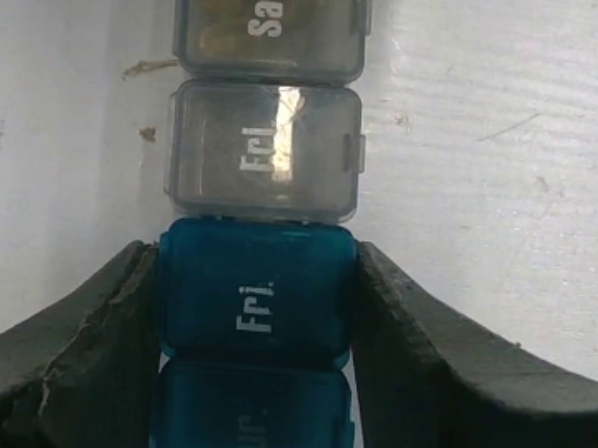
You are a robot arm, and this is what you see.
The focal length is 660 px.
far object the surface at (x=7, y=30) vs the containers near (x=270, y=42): the surface at (x=7, y=30)
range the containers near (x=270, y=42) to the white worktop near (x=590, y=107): 3 in
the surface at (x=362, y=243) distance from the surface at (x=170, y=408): 2 in
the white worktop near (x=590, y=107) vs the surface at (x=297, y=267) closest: the surface at (x=297, y=267)
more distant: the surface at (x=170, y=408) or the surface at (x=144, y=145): the surface at (x=144, y=145)
